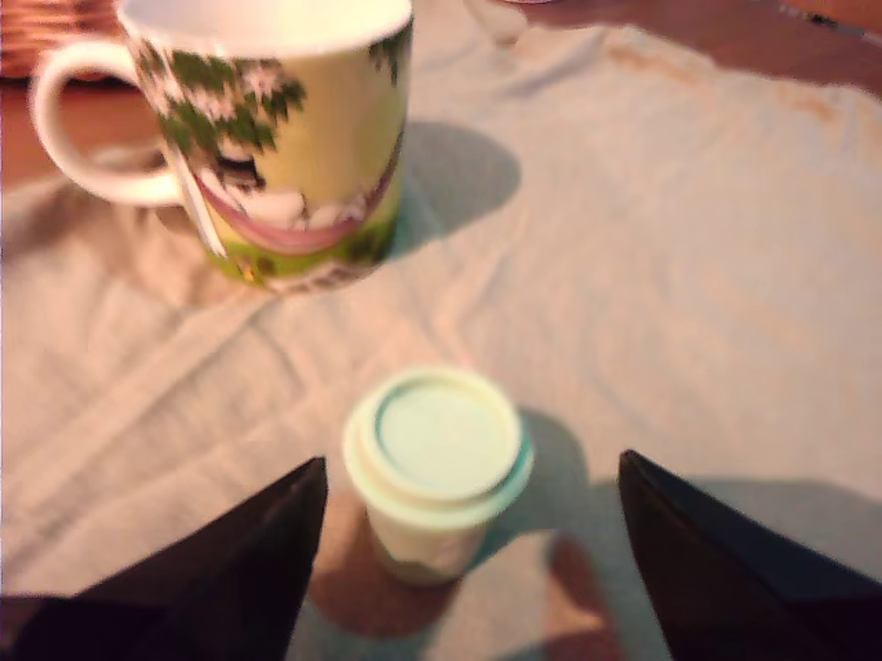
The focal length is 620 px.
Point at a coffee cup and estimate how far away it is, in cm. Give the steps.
Position in the image: (283, 138)
Edge pixels: (43, 145), (401, 145)
Span in pixels = 401 - 43 = 358 px
Actual span ~ 10.4 cm
Distance = focal length * actual span / span in pixels = 620 * 10.4 / 358 = 18.0 cm
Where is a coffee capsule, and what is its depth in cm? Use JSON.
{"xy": [438, 470], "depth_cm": 11.1}
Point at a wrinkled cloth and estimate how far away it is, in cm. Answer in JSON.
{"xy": [662, 276], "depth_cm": 22.5}
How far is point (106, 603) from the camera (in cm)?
6.3
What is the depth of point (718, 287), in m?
0.22
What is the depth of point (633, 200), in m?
0.26
